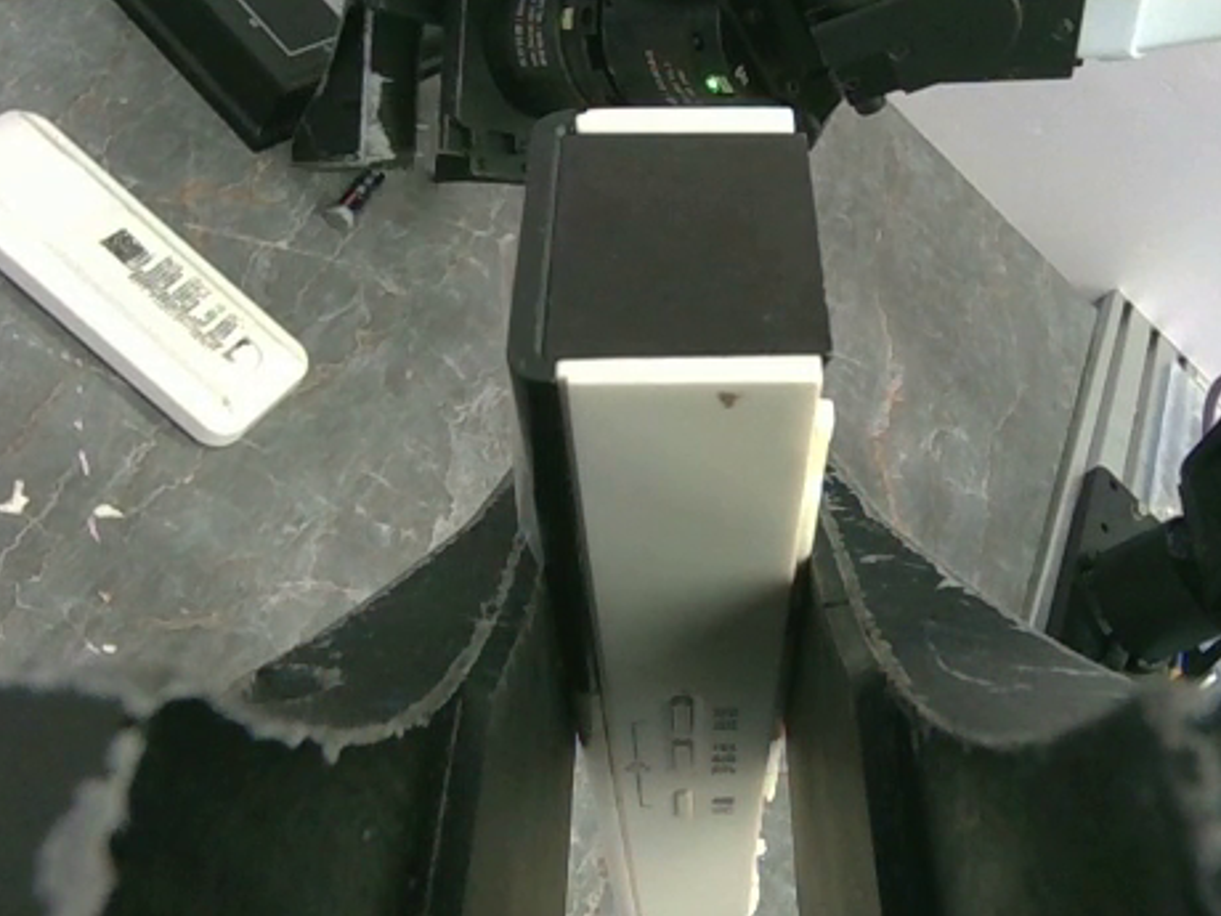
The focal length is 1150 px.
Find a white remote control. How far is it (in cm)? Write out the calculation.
Location: (11, 184)
Endpoints: (64, 322), (155, 218)
Size in pixels = √((155 − 64)² + (322 − 218)²) = 138 px
True size ≈ 4.5 cm
Depth = focal length × true size ÷ size in pixels = 1150 × 4.5 ÷ 138 = 37.5 cm
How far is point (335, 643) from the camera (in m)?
0.08
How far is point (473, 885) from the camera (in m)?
0.06
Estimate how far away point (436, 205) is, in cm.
49.7
